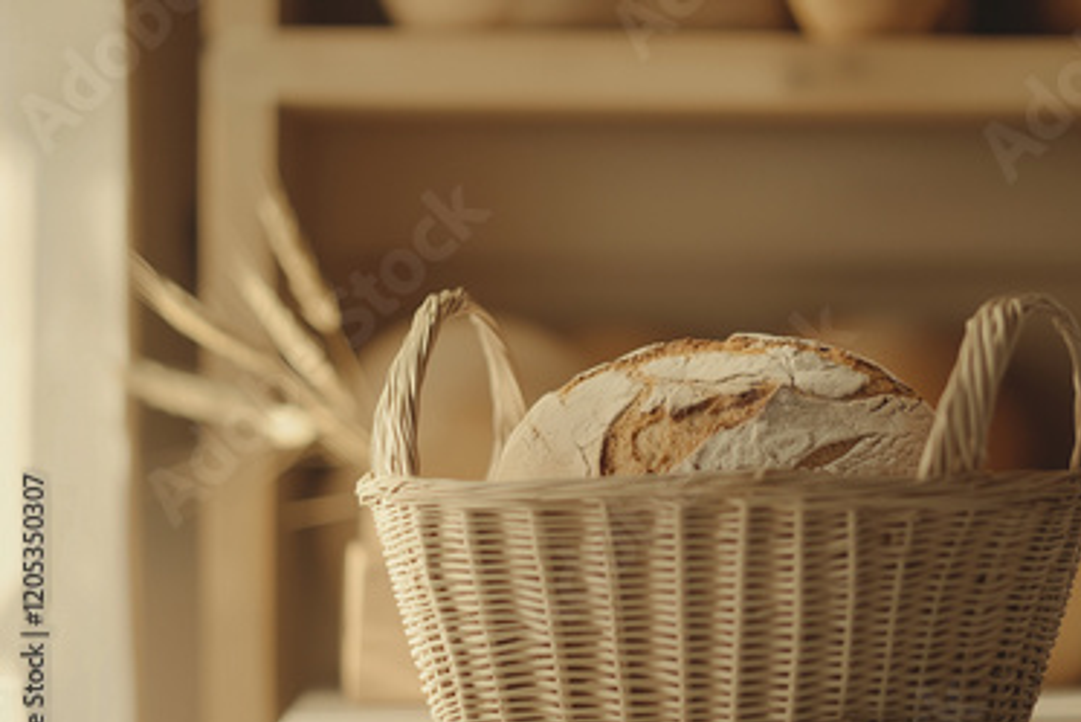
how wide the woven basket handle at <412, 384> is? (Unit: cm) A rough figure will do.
~7 cm
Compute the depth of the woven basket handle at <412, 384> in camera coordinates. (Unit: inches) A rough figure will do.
~54 in
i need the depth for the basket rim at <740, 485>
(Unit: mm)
~1281 mm
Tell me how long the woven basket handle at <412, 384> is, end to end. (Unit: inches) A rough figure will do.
~4 in
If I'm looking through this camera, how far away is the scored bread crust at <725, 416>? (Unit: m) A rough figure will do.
~1.34 m
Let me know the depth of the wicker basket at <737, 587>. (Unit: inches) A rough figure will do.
~51 in
